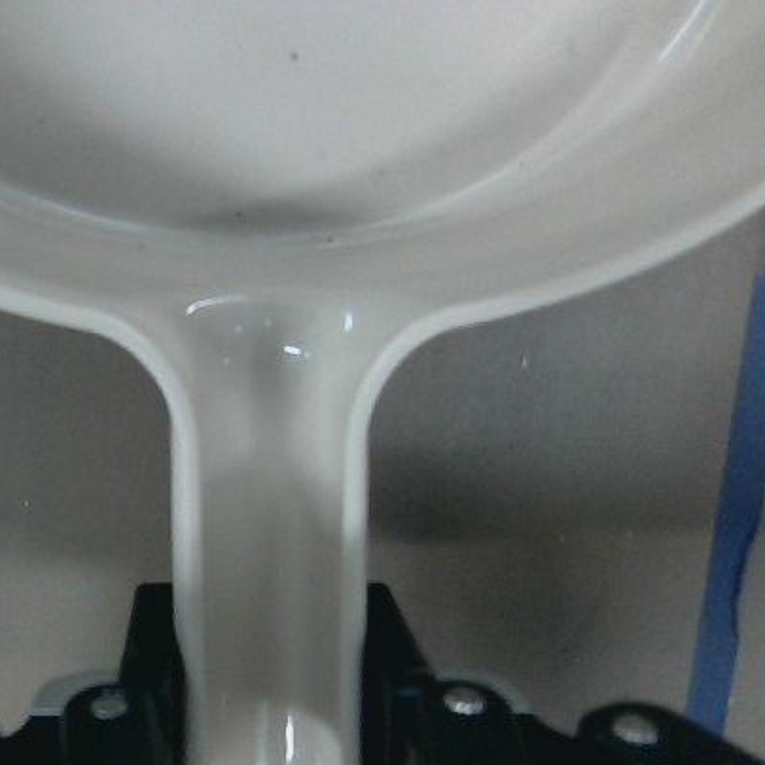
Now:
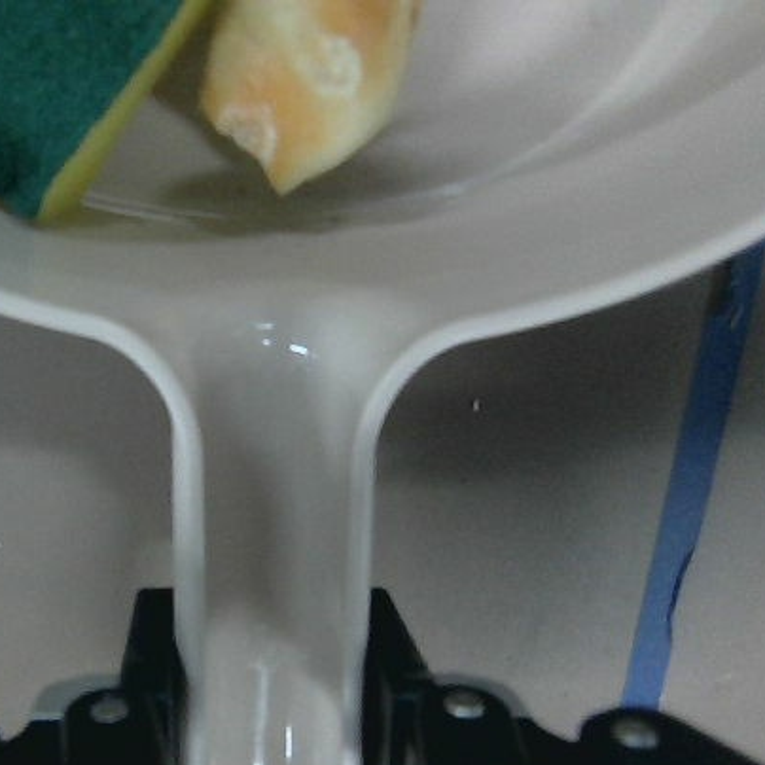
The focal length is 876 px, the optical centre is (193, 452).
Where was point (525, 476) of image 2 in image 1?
[573, 446]
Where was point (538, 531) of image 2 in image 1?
[589, 507]
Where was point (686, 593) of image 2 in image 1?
[750, 581]
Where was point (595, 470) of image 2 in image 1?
[646, 442]
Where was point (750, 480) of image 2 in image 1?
out of view
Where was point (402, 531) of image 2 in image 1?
[444, 504]
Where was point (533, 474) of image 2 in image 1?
[580, 444]
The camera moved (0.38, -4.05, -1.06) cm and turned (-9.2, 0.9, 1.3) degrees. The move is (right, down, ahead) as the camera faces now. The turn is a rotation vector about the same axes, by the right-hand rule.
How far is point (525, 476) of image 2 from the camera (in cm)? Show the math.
Same point in image 1: (573, 446)
Lens distortion: small
With the camera's turn undone = (573, 446) rotated by (9.2, -0.9, -1.3) degrees = (560, 296)
Parallax in y = 296 - 476 = -180 px
Pixels from centre = 296 - 452 = -156 px
Depth = (focal length * move down - pixels from centre * move ahead) / parallax = (876 * (-4.05) - (-156) * (-1.06)) / (-180) = (-3547.8 - 165.36) / (-180) = -3713.16 / (-180) = 20.6 cm
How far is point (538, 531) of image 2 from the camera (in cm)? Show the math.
Same point in image 1: (589, 507)
Lens distortion: small
With the camera's turn undone = (589, 507) rotated by (9.2, -0.9, -1.3) degrees = (573, 357)
Parallax in y = 357 - 531 = -174 px
Pixels from centre = 357 - 452 = -95 px
Depth = (focal length * move down - pixels from centre * move ahead) / parallax = (876 * (-4.05) - (-95) * (-1.06)) / (-174) = (-3547.8 - 100.7) / (-174) = -3648.5 / (-174) = 21.0 cm
